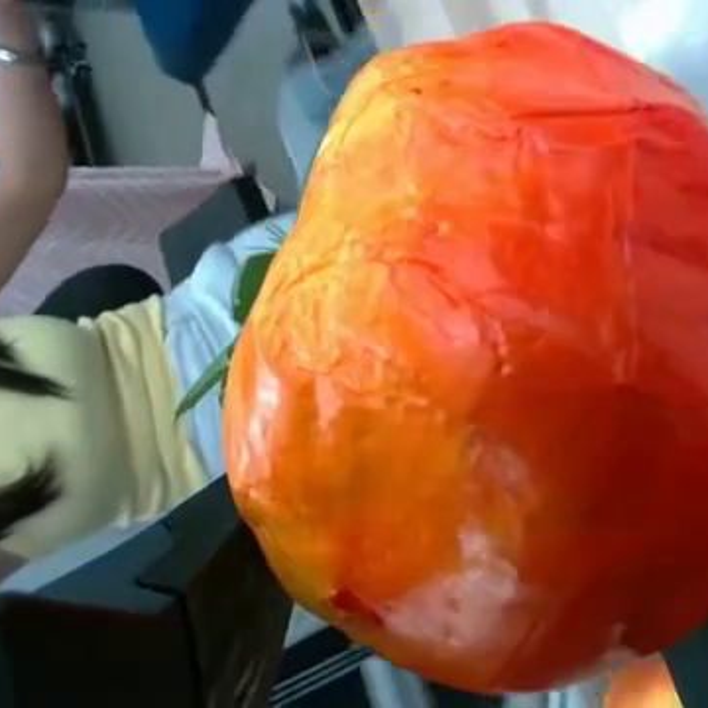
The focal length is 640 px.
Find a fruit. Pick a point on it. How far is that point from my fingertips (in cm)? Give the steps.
Where the fingertips would meet: pixel (460, 469), depth ≈ 10.9 cm
Fruit: pixel (524, 364), depth ≈ 5.7 cm
Forward = object depth − fingertip depth = 5.7 − 10.9 = -5.2 cm
Right of the fingertips ≈ 0.1 cm
Down from the fingertips ≈ -1.8 cm
Distance = √(forward² + right² + down²) = √((-5.2)² + 0.1² + (-1.8)²) = 5.5 cm
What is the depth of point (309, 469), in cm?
6.5
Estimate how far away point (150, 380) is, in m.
0.831
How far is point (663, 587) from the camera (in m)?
0.063
